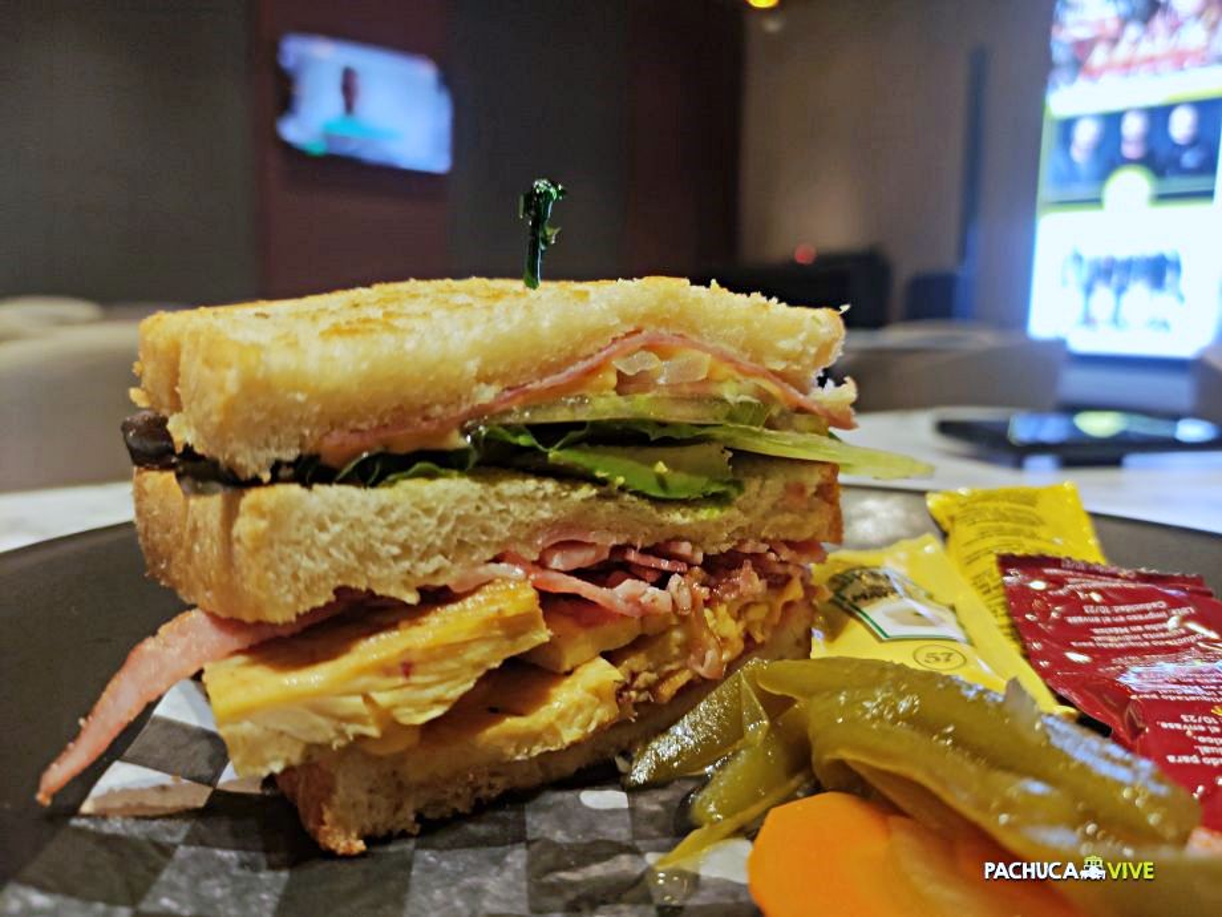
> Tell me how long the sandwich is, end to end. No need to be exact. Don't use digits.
fourteen centimetres
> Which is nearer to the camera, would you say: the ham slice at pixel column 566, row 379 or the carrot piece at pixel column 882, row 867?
the carrot piece
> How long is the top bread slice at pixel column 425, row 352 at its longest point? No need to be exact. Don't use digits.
ten centimetres
